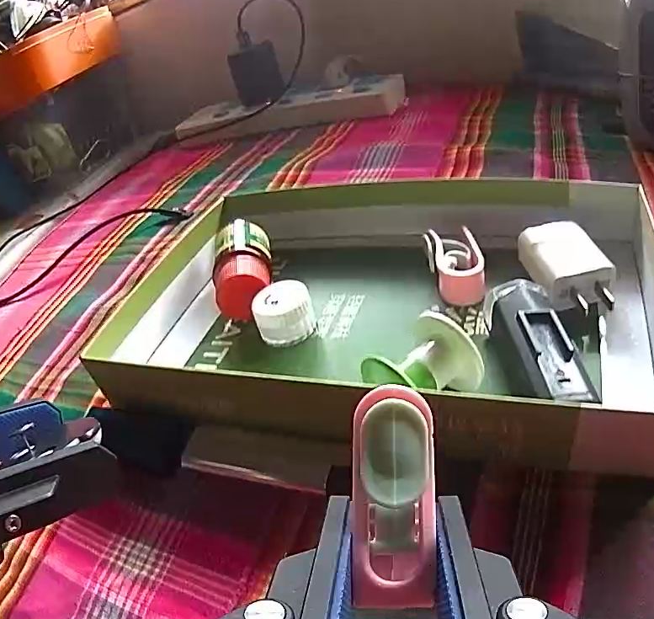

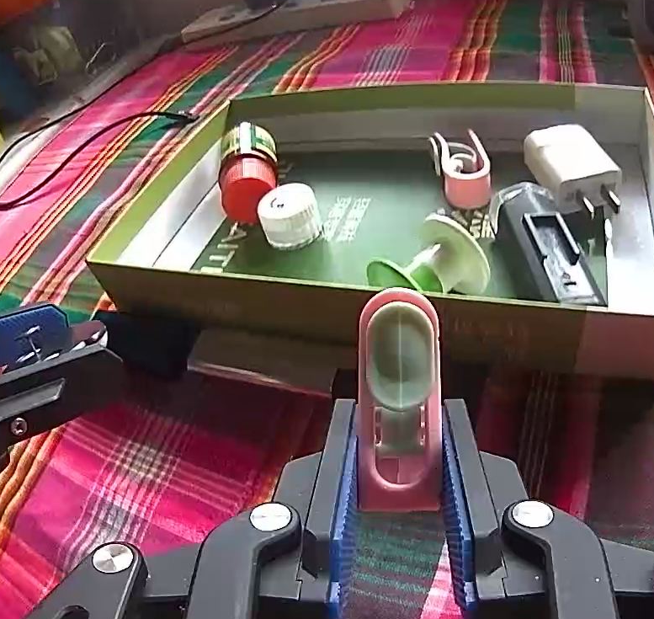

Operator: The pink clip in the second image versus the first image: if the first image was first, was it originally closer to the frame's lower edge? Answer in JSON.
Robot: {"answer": "yes"}
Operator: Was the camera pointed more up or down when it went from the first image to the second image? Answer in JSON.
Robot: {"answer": "down"}
